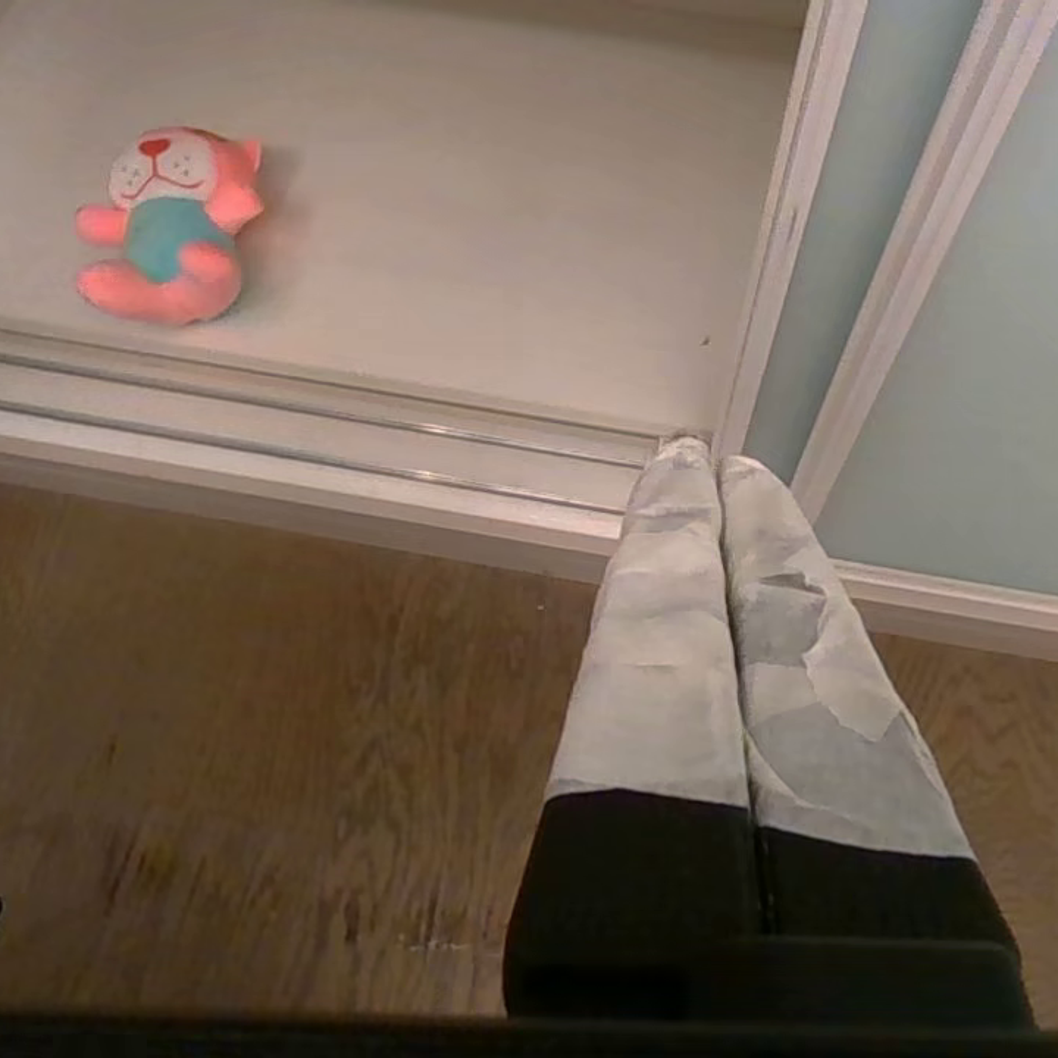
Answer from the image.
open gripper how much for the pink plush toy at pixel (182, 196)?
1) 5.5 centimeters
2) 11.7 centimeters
2)
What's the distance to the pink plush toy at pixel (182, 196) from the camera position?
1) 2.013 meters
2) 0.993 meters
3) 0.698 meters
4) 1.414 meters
3)
